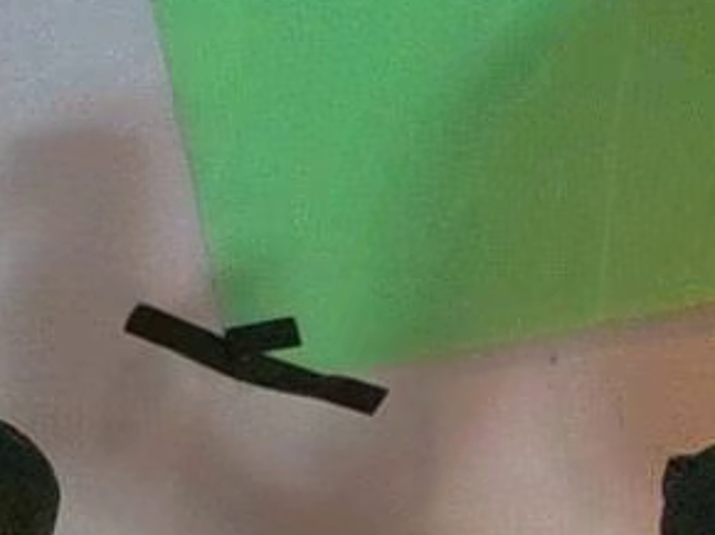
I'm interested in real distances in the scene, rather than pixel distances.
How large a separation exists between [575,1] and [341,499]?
25.5 centimetres

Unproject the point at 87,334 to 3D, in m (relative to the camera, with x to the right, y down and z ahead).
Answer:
(-0.110, 0.027, 0.406)

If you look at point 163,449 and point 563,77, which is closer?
point 563,77

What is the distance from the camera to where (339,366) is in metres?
0.440

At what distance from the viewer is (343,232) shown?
0.399 metres

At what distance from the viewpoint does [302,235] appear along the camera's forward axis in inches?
15.62

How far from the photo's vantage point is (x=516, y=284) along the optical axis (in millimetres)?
431

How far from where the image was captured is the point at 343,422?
46.3cm

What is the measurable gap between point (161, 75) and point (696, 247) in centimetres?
23.2

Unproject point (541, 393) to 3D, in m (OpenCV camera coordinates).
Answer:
(0.085, 0.059, 0.474)

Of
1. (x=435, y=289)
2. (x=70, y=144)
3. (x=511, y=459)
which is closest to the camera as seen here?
(x=70, y=144)

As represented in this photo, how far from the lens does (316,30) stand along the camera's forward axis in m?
0.350

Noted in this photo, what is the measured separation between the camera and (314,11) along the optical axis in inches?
13.63

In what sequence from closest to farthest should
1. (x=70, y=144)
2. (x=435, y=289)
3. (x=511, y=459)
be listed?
(x=70, y=144), (x=435, y=289), (x=511, y=459)

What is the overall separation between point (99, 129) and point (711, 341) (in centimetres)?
28.8

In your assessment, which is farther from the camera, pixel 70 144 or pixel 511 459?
pixel 511 459

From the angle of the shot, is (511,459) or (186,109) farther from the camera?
(511,459)

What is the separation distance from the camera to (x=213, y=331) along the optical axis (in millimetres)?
415

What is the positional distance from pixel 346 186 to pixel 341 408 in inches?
4.62

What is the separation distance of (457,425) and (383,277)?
10.1 cm

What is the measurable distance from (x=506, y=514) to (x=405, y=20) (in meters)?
0.279

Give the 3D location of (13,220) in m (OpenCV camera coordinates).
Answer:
(-0.128, -0.018, 0.370)

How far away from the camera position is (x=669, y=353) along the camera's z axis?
0.473 meters
